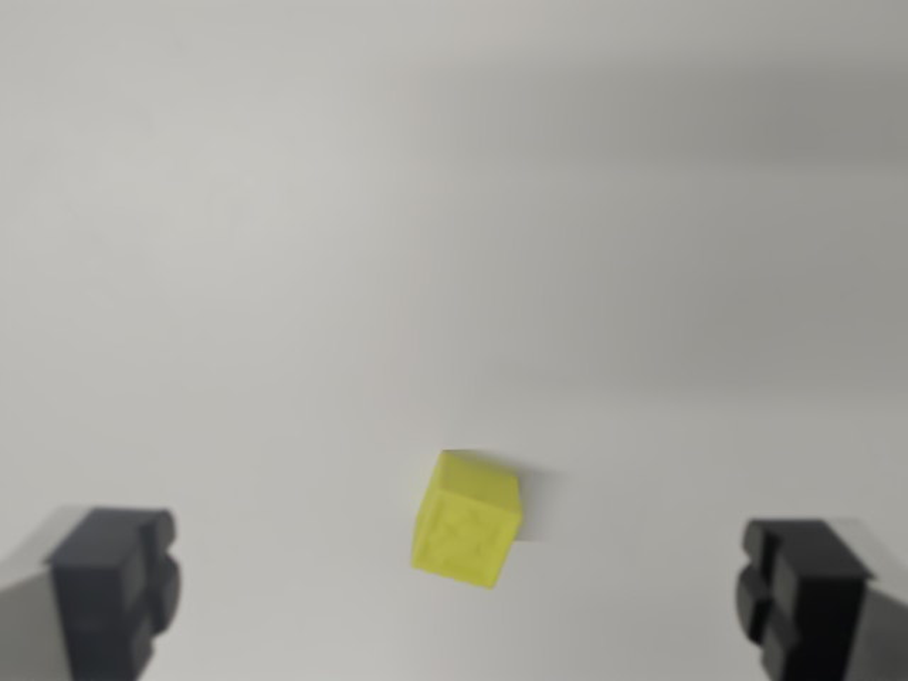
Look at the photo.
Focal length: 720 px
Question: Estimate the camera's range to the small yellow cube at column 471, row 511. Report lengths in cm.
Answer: ~42.9cm.

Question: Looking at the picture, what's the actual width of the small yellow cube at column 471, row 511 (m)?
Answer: ~0.058m.

